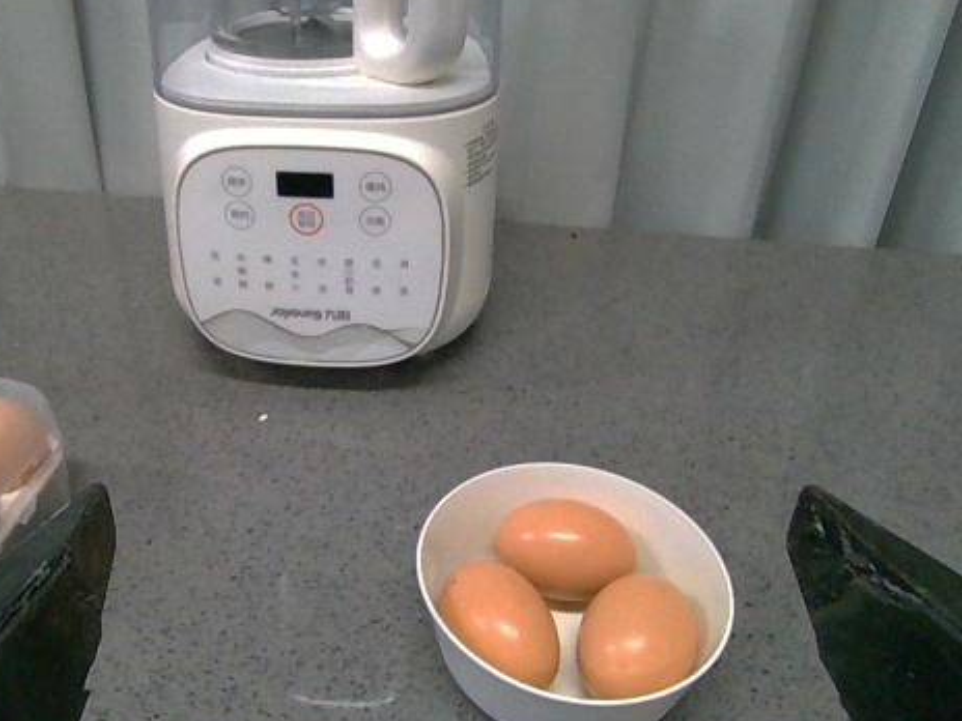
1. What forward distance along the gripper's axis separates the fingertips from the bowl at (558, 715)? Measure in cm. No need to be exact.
To be level with the bowl at (558, 715), the gripper must still advance 10cm.
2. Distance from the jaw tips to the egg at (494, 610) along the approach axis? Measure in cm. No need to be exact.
Along the tool axis, the egg at (494, 610) sits beyond the tool tip by 14cm.
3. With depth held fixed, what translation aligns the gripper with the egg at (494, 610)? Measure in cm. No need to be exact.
The sideways and vertical offset from the gripper's axis to the egg at (494, 610) is 4cm to the right and 18cm down.
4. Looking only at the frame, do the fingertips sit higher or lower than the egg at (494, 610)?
In the frame, the fingertips appear higher than the egg at (494, 610).
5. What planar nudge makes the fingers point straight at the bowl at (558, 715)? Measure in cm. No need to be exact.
The gripper is lined up with the bowl at (558, 715) once it moves 6cm to the right and 19cm down.
